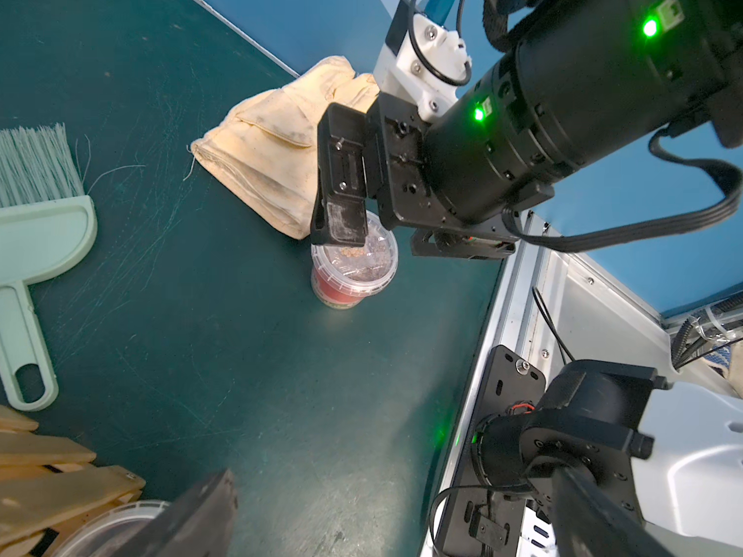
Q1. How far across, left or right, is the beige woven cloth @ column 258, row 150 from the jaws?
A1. 0.125 m to the left

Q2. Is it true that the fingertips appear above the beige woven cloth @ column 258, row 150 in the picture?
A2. no

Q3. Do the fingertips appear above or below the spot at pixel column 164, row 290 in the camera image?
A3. below

